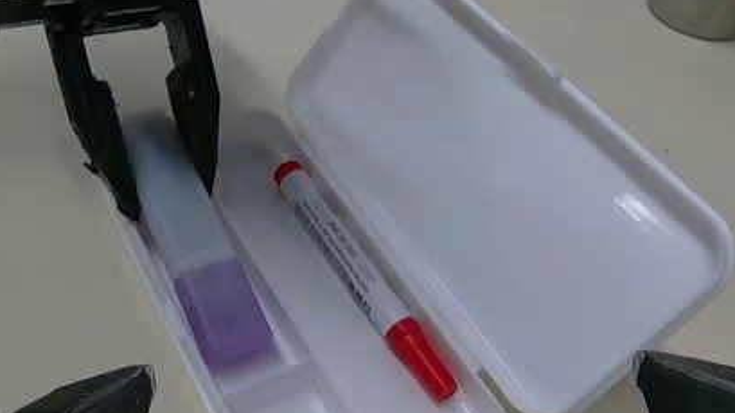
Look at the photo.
A gripper closing on the lid located at (556, 252) needs an opening of about 8.9 cm.
A string stretched from the lid located at (556, 252) to the red marker located at (407, 342) would measure 6.1 cm.
